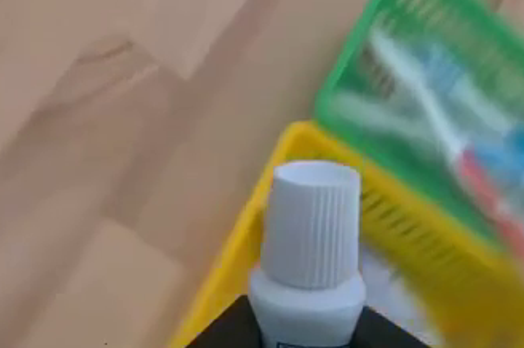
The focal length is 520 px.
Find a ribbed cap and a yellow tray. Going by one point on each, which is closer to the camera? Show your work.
Ribbed cap: at (312, 232), depth: about 8.8 cm
Yellow tray: at (492, 321), depth: about 25.7 cm
Comparison: 8.8 < 25.7
Answer: ribbed cap
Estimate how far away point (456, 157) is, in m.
0.237
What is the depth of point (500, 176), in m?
0.242
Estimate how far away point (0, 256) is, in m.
0.212
